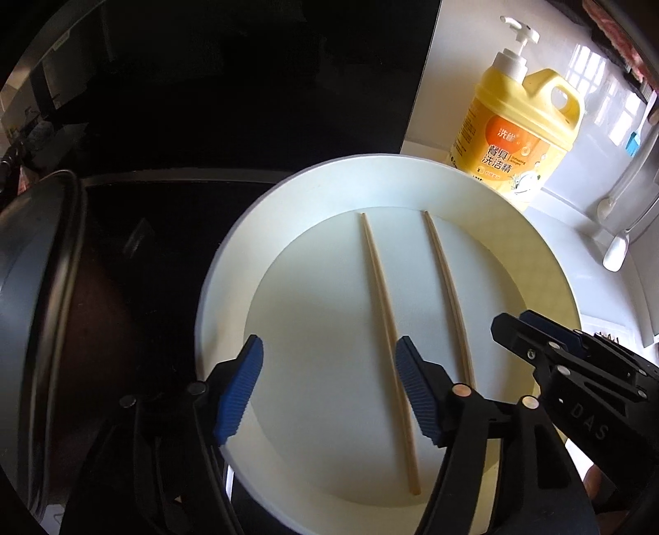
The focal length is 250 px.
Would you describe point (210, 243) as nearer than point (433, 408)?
No

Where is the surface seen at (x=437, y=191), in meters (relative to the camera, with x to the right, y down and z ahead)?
(0.104, -0.081, 0.218)

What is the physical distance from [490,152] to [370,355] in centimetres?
23.2

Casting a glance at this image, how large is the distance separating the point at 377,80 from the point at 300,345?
9.11 inches

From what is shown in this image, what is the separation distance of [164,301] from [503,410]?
0.679 feet

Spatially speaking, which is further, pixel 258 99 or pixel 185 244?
pixel 185 244

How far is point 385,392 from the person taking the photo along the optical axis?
15.9 cm

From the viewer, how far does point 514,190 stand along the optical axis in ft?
0.77

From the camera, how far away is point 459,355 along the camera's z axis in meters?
0.17

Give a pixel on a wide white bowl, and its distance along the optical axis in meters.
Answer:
[223, 288], 0.139 meters

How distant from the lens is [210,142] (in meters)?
0.25

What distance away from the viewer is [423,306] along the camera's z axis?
0.19 meters

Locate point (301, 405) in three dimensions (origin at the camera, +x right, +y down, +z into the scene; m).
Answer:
(-0.019, 0.087, 0.152)

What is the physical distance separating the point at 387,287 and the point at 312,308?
0.202 ft

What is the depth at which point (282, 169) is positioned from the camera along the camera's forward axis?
279 millimetres

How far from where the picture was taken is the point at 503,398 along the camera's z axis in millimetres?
157

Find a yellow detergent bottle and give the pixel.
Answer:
(519, 140)

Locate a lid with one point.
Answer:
[37, 309]

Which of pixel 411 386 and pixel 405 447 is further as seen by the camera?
pixel 405 447

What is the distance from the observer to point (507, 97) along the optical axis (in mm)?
144
